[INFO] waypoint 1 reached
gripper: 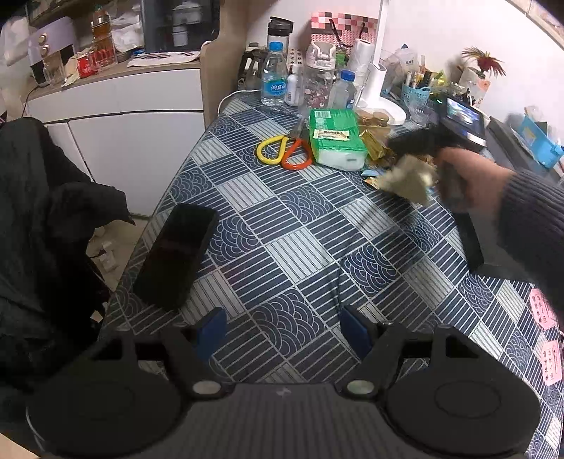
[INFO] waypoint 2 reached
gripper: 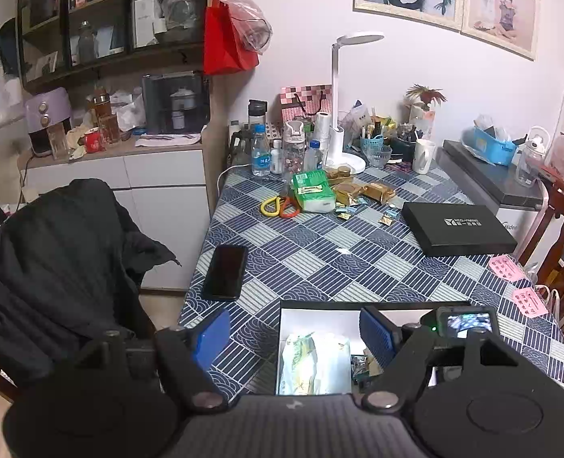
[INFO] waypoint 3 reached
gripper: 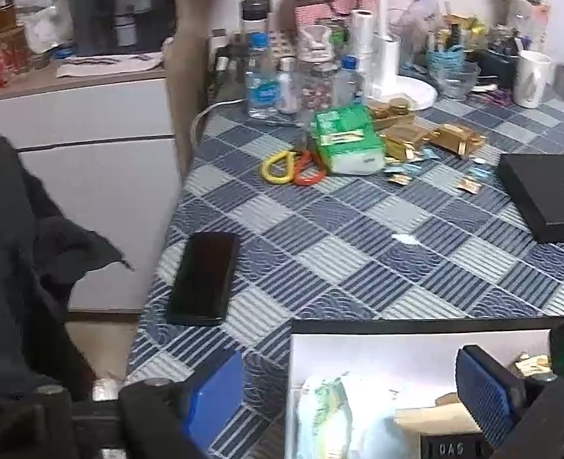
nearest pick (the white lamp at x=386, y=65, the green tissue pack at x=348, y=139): the green tissue pack
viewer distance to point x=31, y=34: 111.5 centimeters
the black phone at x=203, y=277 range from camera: 65.6 centimeters
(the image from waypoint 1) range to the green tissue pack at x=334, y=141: 46.6 centimeters
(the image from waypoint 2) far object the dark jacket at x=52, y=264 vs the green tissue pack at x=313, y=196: the green tissue pack
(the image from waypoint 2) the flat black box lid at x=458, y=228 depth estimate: 75.2 centimeters
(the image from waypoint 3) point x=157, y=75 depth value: 101.4 centimeters
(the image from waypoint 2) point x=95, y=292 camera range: 50.2 centimeters
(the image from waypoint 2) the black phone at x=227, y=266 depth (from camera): 66.4 centimeters
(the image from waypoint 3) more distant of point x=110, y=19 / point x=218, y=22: point x=218, y=22
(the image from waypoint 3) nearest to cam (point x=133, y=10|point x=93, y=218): point x=133, y=10
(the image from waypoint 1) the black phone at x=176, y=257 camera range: 35.3 centimeters
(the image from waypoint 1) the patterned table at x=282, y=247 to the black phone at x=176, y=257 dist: 15.7 centimeters
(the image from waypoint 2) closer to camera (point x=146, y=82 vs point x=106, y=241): point x=106, y=241
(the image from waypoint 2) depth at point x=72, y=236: 48.0 centimeters
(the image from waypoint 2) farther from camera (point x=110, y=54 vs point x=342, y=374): point x=110, y=54
